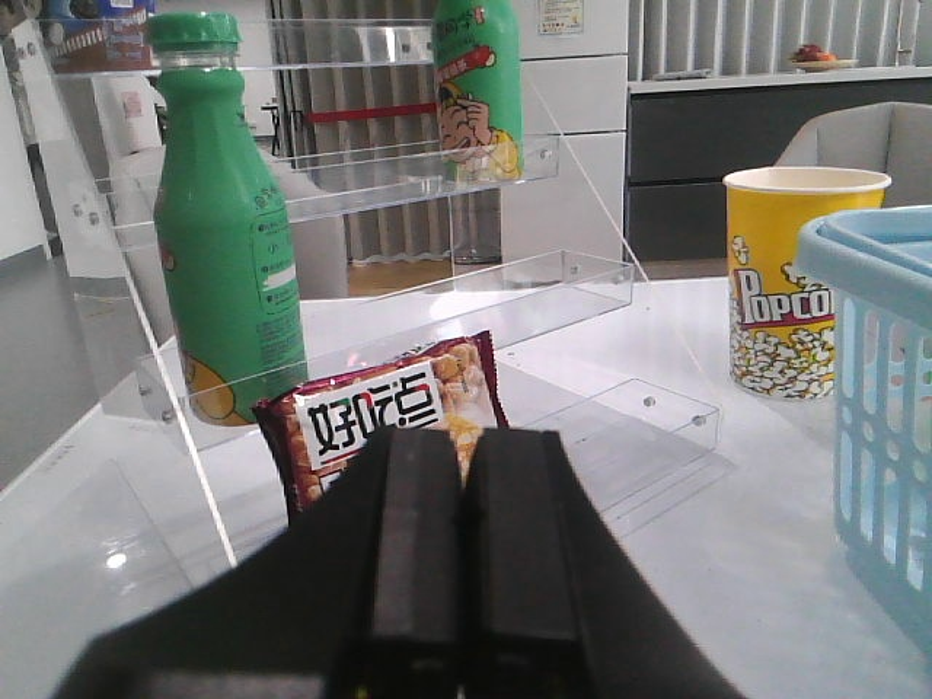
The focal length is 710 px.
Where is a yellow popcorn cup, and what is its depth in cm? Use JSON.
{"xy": [781, 312], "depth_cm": 56.9}
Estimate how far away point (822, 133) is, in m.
1.618
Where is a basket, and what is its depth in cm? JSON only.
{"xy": [871, 255], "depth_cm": 30.8}
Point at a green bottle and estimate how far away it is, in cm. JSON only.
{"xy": [222, 217], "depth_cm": 34.8}
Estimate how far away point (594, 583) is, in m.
0.078
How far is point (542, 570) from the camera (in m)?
0.078
